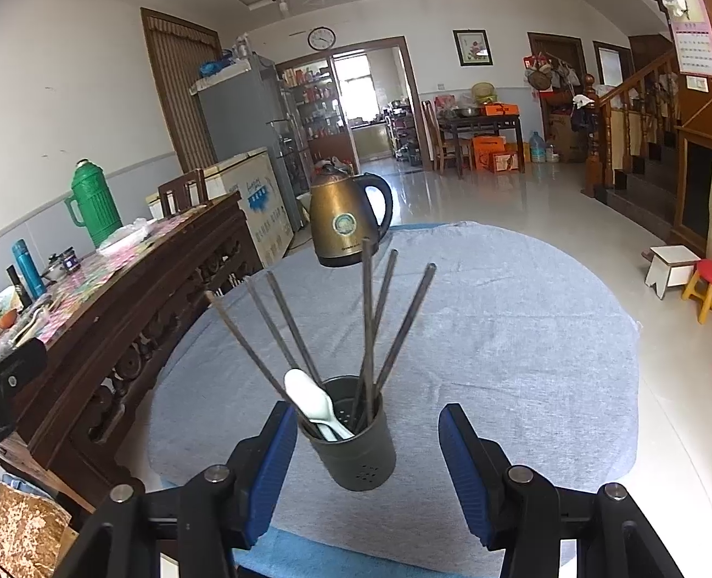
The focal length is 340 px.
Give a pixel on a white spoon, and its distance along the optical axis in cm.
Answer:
(309,401), 29.0 cm

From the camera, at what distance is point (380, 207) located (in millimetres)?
832

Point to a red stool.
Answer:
[710,285]

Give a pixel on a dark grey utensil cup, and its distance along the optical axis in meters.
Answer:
(356,449), 0.270 meters

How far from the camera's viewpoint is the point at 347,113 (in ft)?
14.501

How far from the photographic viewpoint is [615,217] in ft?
6.893

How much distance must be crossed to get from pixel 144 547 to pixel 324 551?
27.5 centimetres

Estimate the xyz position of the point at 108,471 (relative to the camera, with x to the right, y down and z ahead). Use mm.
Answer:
(-421, 292, 390)

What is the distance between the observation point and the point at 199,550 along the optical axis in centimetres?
4.6

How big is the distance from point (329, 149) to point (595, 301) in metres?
4.448

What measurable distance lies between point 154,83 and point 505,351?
293.4 centimetres

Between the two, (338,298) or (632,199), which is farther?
(632,199)

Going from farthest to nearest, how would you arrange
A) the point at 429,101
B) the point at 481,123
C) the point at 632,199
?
the point at 429,101
the point at 481,123
the point at 632,199

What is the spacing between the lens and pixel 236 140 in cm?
278.5

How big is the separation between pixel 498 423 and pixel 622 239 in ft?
7.492

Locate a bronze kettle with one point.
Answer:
(345,218)

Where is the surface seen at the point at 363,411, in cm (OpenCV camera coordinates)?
(0.7, 11.6, 30.6)

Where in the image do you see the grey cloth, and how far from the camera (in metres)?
(497,329), 0.477 metres

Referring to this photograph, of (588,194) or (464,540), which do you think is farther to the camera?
(588,194)

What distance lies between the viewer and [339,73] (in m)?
4.087

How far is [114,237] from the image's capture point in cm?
75.3

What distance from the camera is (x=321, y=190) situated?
74.8cm
